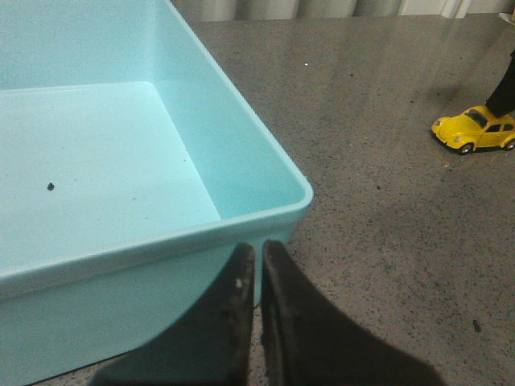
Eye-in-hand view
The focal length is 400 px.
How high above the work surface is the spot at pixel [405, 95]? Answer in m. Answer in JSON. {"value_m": 0.000}
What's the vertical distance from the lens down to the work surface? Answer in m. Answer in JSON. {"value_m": 0.229}
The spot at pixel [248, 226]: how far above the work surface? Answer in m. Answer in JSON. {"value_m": 0.097}
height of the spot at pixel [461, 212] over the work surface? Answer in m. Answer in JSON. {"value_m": 0.000}
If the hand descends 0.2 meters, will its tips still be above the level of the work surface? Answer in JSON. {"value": false}
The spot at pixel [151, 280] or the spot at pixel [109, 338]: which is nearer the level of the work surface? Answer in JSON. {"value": "spot at pixel [109, 338]"}
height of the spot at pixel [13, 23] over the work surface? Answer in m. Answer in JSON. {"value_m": 0.065}
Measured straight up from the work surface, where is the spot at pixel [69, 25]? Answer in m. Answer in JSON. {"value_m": 0.065}
